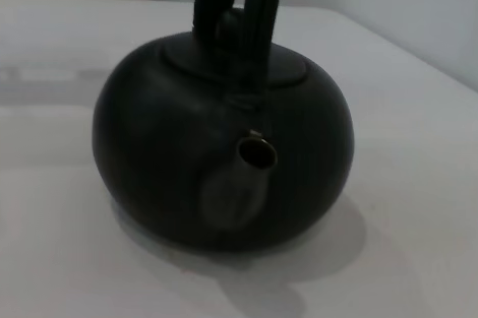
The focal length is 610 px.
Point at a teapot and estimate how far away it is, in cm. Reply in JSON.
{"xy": [166, 149], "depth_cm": 27.0}
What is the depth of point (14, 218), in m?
0.32
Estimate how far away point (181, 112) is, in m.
0.27
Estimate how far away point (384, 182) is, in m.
0.40
